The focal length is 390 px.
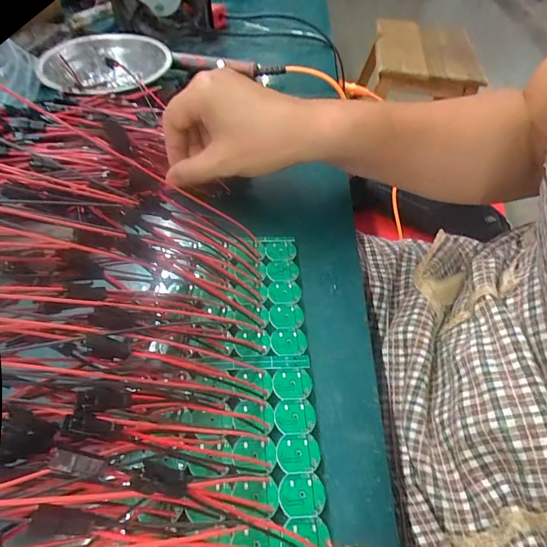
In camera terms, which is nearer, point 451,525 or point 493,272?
point 451,525

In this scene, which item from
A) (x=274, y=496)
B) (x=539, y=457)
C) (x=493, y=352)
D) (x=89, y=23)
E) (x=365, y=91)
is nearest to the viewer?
(x=274, y=496)

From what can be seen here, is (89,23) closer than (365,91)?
Yes

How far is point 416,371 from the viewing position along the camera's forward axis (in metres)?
0.287

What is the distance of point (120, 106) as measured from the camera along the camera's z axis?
0.340m

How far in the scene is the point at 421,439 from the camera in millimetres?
259

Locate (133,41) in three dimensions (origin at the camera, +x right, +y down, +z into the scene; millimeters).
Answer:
(-152, -251, 426)

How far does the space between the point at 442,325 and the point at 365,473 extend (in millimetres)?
165

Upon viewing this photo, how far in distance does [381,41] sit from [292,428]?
1.223 metres

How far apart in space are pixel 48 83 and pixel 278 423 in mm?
364

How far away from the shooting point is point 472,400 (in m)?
0.249

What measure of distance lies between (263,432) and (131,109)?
0.948 feet

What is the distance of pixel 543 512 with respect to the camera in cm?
20.5

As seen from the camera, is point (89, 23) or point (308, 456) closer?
point (308, 456)

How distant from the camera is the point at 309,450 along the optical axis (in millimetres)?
200

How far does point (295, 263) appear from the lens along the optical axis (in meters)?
0.277

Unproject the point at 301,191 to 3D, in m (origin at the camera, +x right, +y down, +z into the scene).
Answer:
(0.027, -0.077, 0.371)

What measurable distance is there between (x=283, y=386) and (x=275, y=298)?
0.060 meters

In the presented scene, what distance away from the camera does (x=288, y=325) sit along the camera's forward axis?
246 mm

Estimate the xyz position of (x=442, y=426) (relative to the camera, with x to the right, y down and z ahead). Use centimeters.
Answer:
(11.4, 10.3, 26.5)

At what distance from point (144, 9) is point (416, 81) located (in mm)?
752

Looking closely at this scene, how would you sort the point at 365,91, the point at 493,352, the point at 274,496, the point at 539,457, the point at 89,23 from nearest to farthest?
the point at 274,496 → the point at 539,457 → the point at 493,352 → the point at 89,23 → the point at 365,91

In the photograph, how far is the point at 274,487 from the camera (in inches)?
7.43
